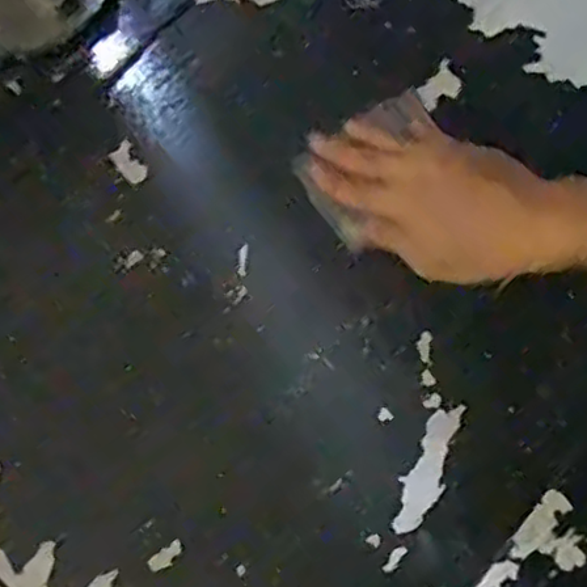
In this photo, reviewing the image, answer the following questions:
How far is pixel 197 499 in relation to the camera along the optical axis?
19.19 inches

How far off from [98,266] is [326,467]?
0.199 meters

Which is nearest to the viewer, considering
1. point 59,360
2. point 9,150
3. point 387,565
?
point 387,565

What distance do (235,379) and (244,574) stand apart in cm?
11.9

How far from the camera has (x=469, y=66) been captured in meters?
0.577

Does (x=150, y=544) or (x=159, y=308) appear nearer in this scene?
(x=150, y=544)

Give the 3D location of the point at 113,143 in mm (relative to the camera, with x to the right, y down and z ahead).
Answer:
(-124, -103, 572)

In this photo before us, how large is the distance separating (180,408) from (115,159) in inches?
7.18

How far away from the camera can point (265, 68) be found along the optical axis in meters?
0.582

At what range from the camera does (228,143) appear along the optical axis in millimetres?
564

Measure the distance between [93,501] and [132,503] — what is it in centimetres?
2.5

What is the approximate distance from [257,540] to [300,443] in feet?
0.210

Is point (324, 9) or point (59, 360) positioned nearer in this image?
point (59, 360)

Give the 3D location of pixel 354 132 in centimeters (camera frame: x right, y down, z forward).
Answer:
(4.1, -10.8, 55.4)

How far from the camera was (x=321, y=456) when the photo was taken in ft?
1.623

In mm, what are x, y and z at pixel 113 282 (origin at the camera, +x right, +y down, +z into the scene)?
(-117, -7, 535)

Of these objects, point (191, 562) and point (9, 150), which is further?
point (9, 150)

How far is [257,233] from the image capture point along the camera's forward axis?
542 mm

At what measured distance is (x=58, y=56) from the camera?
0.592 meters

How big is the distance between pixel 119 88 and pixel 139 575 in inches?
13.02

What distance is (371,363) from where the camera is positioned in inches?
20.03

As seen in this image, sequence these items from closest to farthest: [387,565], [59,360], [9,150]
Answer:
[387,565] < [59,360] < [9,150]

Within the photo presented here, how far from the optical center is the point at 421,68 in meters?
0.578
